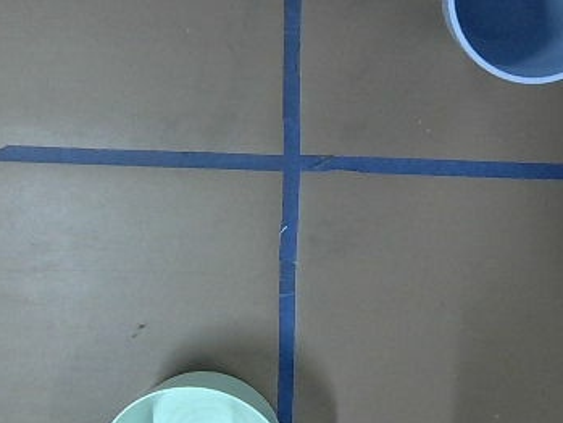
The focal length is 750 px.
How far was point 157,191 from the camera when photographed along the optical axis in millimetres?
465

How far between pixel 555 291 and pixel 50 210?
1.043 ft

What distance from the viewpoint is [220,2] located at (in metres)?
0.432

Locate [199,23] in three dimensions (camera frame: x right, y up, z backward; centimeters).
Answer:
(-4.8, 11.0, -43.7)

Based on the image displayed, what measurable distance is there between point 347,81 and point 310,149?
46mm

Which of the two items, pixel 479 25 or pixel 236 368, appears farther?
pixel 236 368

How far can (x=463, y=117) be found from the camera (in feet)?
1.424

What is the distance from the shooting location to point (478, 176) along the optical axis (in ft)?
1.450

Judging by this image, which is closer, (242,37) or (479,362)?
(242,37)

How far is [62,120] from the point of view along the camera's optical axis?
0.460 m

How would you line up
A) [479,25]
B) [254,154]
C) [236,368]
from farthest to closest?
[236,368] → [254,154] → [479,25]

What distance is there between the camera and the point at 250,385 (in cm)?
49.1

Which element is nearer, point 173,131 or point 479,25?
point 479,25

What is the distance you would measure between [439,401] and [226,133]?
0.219 m

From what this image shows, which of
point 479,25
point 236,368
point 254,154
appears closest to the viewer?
point 479,25

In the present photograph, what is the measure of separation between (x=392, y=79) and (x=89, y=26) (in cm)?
18.1

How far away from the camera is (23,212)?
0.478m

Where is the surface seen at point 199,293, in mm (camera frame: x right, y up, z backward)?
(-52, -51, -479)

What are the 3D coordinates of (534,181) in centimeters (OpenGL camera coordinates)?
(15.3, 1.8, -43.9)

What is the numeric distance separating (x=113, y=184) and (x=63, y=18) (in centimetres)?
10.2

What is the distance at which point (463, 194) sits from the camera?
44.6 centimetres

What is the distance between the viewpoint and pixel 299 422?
1.623 ft

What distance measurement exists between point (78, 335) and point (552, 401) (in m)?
0.309
